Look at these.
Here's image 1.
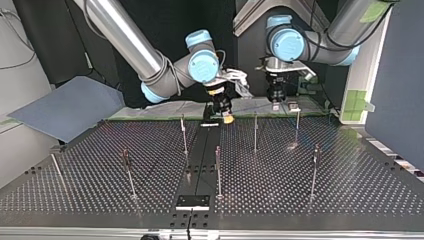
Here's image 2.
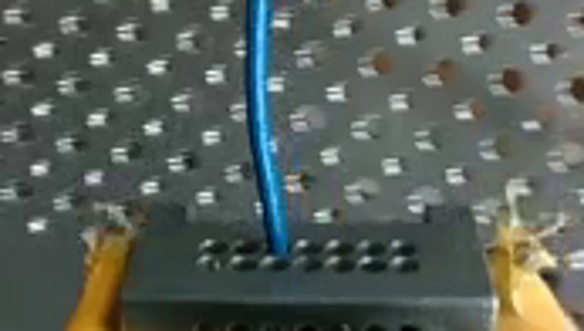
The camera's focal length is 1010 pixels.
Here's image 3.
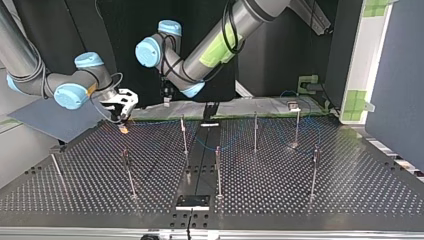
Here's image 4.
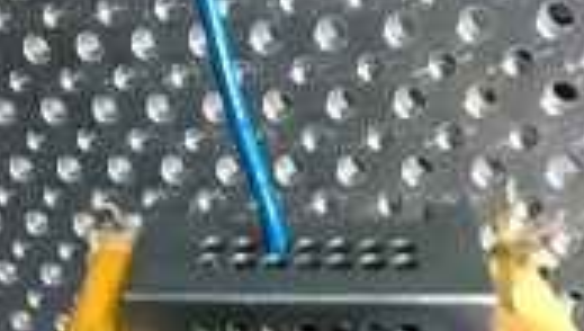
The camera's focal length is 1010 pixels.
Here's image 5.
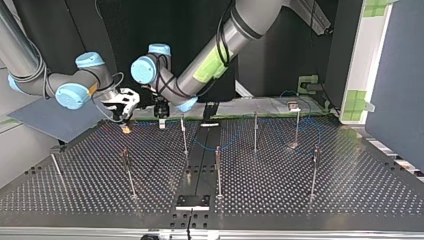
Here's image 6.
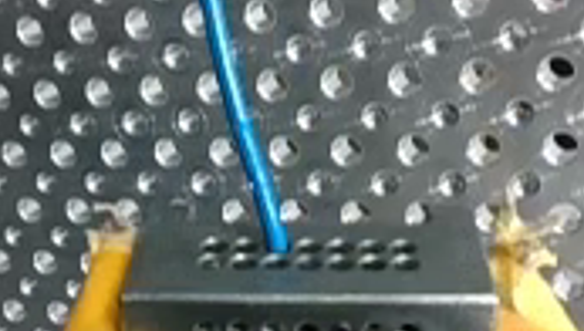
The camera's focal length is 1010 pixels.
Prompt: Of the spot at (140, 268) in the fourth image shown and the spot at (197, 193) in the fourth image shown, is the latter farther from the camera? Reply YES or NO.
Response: YES

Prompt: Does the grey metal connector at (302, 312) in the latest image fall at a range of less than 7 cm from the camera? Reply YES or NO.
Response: NO

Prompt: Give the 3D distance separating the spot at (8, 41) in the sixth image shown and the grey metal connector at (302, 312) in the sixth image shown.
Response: The actual distance between the spot at (8, 41) in the sixth image shown and the grey metal connector at (302, 312) in the sixth image shown is close to 23.6 cm.

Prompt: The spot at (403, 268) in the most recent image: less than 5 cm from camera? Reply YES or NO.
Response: NO

